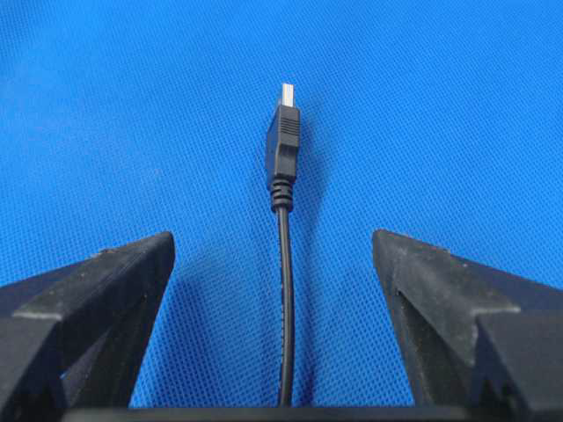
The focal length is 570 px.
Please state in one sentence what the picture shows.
The picture shows a black cable with a metal-tipped connector lying on a blue textured surface between two dark gripper fingers.
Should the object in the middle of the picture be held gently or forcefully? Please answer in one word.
Gently
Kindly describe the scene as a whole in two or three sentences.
A thin black cable runs up from the bottom edge and ends in a black connector with a silver tip. It rests on a blue, finely textured surface that fills the background. Two dark gripper fingers reach in from the lower left and lower right.
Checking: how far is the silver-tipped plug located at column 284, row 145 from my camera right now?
Around 17.8 cm
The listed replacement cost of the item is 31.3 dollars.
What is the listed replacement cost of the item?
31.3 dollars
